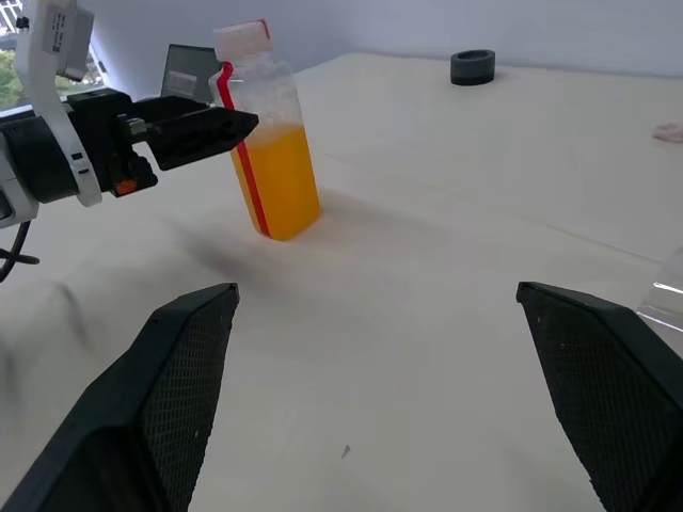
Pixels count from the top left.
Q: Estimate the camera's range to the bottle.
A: 0.309 m
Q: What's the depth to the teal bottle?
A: Not in this picture
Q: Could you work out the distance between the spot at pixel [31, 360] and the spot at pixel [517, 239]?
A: 0.351 m
